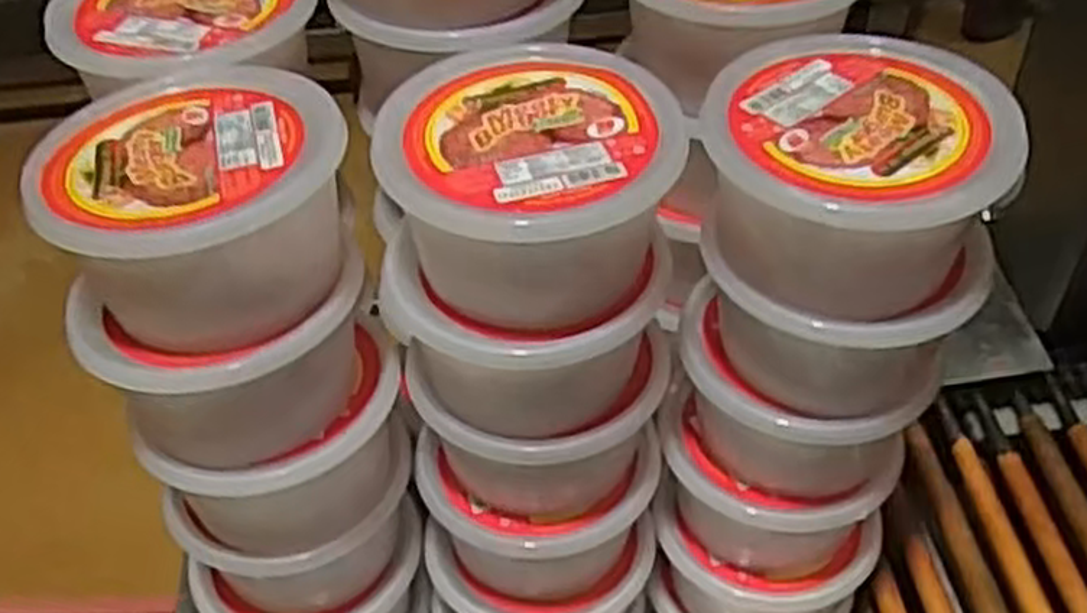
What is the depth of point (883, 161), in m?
0.415
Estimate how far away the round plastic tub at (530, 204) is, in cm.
43.9
